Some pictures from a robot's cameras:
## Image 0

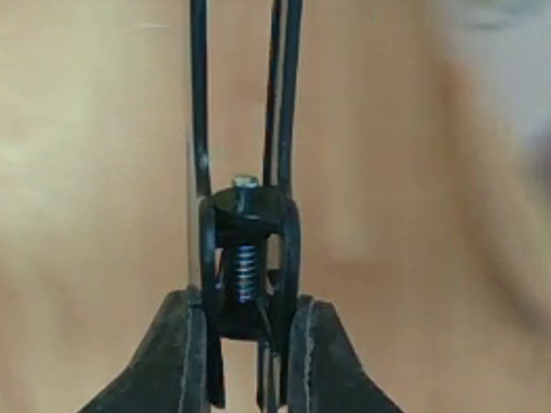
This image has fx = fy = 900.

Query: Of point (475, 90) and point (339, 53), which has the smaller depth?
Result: point (475, 90)
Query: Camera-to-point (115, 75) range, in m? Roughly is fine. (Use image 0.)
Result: approximately 0.33 metres
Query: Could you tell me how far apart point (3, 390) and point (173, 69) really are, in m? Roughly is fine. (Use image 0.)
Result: approximately 0.14 metres
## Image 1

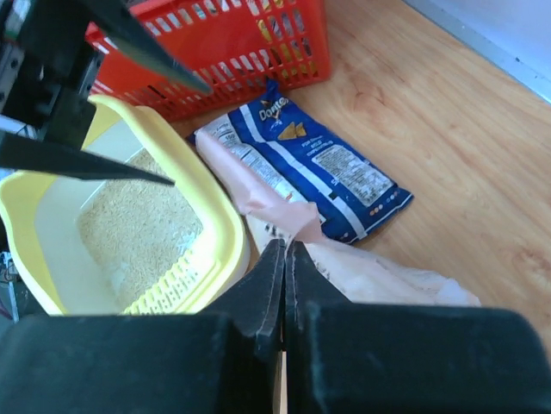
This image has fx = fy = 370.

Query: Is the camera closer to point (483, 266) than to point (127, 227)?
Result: yes
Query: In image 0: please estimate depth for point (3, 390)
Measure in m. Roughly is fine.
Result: approximately 0.35 metres
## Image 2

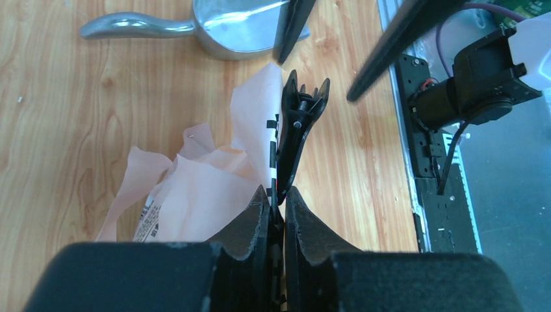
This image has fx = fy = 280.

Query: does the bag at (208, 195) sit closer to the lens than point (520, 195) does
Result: yes
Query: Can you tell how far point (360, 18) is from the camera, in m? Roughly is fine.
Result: approximately 0.44 metres
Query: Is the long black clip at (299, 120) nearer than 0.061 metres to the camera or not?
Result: no
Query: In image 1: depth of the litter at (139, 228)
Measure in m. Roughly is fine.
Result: approximately 0.61 metres
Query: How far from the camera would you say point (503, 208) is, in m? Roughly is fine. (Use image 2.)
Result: approximately 0.47 metres
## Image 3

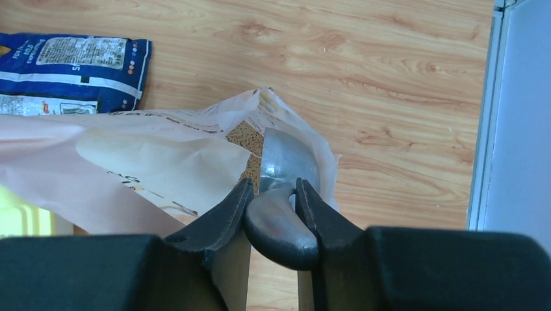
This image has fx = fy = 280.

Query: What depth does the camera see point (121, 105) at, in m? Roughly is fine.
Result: approximately 0.35 metres
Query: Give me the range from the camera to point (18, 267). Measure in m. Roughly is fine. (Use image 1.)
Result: approximately 0.51 metres
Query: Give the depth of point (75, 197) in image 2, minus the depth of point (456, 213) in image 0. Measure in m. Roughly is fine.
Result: -0.13 metres
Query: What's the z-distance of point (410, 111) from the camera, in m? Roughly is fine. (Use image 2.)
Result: approximately 0.42 metres
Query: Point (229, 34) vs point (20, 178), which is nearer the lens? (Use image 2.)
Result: point (20, 178)
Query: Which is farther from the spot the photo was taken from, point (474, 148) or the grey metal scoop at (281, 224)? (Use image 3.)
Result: point (474, 148)
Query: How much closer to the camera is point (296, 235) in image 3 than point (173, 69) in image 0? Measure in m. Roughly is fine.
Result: 0.26 metres
